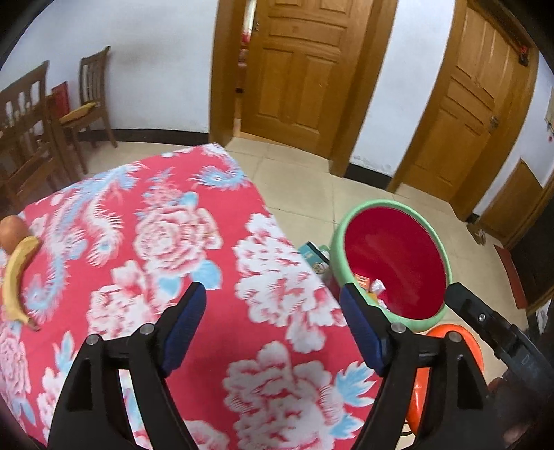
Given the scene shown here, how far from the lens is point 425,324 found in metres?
0.219

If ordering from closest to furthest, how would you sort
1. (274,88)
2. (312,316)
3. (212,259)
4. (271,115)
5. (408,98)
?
(312,316) → (212,259) → (408,98) → (274,88) → (271,115)

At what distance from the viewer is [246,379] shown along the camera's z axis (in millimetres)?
154

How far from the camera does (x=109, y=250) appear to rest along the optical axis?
0.212 meters

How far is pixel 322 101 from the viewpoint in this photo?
1259mm

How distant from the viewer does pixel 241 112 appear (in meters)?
1.533

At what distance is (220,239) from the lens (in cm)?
25.3

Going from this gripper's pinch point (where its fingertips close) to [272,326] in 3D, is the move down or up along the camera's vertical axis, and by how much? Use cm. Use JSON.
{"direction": "down", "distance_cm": 6.0}

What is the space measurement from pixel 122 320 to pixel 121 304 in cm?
1.8

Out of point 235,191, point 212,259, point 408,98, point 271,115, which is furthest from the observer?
point 271,115

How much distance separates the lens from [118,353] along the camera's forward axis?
0.053 m

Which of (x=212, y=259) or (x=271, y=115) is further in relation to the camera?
(x=271, y=115)

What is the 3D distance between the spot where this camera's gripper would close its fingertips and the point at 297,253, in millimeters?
129

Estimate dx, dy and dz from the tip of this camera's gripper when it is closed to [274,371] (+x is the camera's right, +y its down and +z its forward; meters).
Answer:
(-0.001, 0.094, 0.033)

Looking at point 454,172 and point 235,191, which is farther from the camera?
point 454,172

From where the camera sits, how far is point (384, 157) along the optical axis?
1238mm

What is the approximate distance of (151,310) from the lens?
0.589 feet

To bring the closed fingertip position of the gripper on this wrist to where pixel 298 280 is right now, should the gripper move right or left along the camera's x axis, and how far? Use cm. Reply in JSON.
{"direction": "right", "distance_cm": 2.6}

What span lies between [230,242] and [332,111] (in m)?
1.400

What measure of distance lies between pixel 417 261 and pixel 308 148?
1365mm

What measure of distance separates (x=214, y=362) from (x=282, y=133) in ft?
5.379

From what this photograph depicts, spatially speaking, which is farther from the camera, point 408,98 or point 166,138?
point 166,138

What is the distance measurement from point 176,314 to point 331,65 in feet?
5.019

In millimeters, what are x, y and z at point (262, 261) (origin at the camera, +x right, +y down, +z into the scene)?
(-15, 36, 242)

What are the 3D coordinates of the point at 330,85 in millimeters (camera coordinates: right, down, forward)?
(371, -967, 1153)

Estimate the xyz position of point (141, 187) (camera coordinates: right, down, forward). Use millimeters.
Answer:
(-218, -70, 295)

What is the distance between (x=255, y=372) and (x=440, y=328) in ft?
1.351
